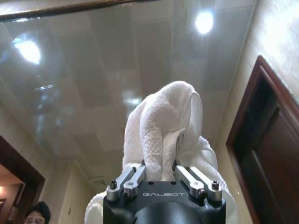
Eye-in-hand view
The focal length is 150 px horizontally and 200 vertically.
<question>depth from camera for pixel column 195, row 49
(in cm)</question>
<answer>118.9</answer>
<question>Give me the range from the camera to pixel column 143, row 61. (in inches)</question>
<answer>48.0</answer>
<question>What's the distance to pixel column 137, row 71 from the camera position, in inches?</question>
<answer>49.9</answer>
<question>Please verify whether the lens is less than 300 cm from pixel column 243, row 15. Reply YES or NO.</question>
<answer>YES.</answer>
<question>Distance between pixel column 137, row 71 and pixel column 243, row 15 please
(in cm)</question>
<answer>83.1</answer>
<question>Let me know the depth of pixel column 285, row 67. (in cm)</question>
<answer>82.5</answer>
